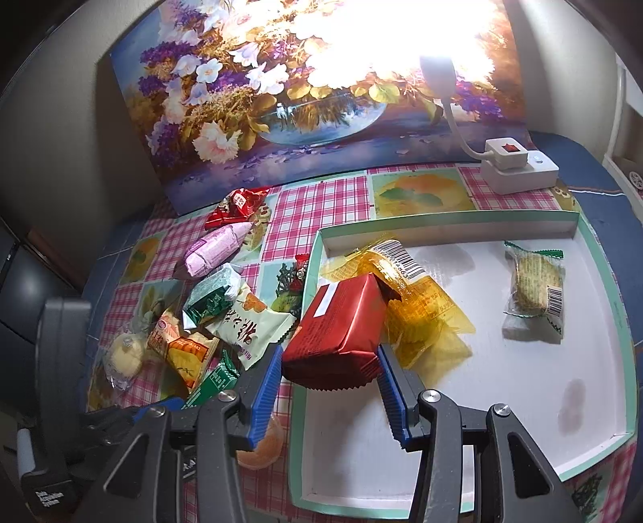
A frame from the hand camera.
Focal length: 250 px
how far away is the surface at <249, 377> from the surface at <443, 151>
Tell me briefly.
=> Close to 32.5 cm.
Distance from camera: which is greater, the surface at <141, 391> or the surface at <249, 377>? Tell me briefly.
=> The surface at <141, 391> lies farther out.
Quick one: depth of the surface at <230, 111>? Tell me briefly.
=> 26.0 cm, roughly.
